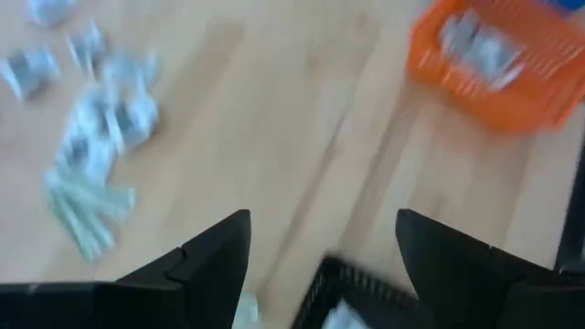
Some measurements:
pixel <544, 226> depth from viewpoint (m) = 0.279
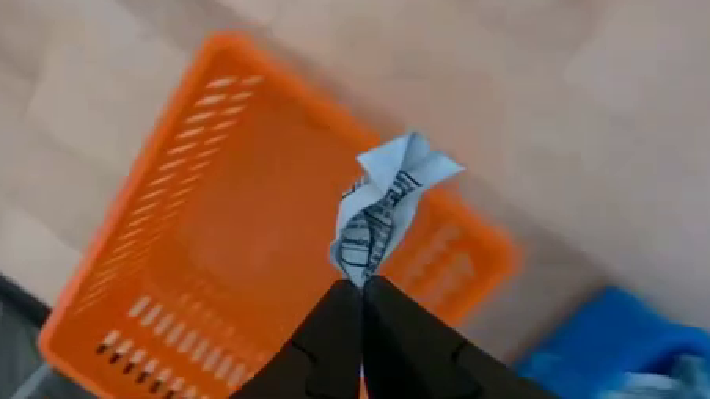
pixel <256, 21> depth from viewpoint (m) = 0.194
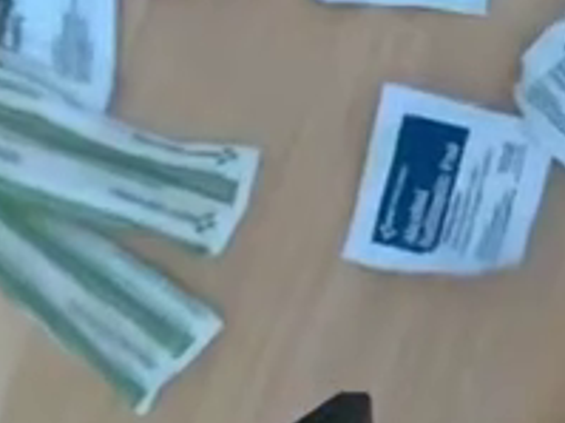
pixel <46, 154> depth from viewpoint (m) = 0.246
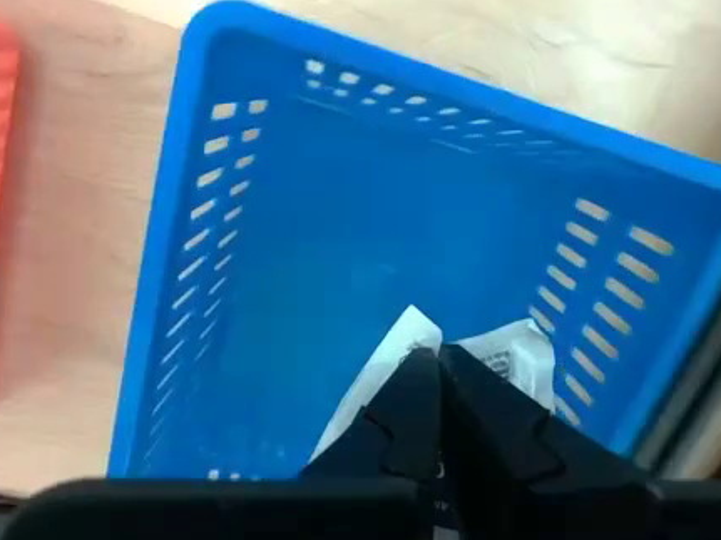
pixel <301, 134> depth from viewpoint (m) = 0.150
